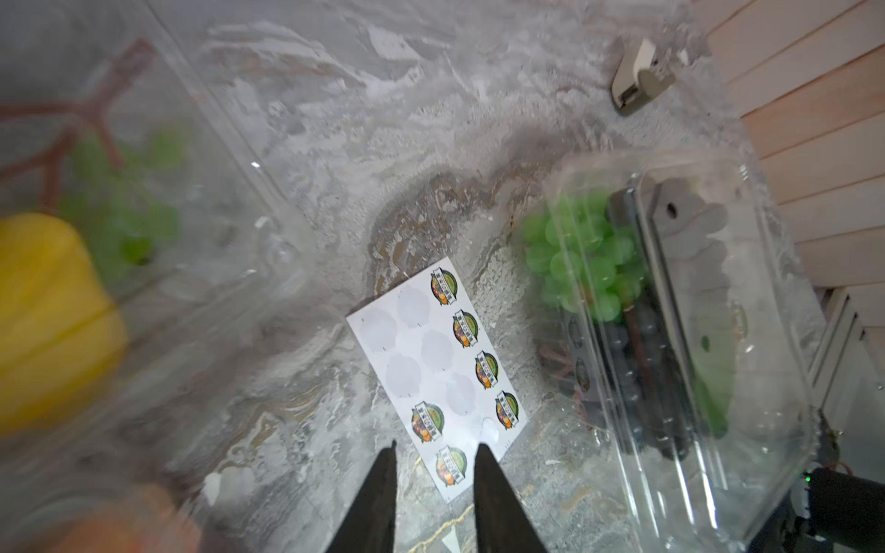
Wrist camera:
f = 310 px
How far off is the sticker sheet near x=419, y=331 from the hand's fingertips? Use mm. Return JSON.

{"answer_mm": 93}

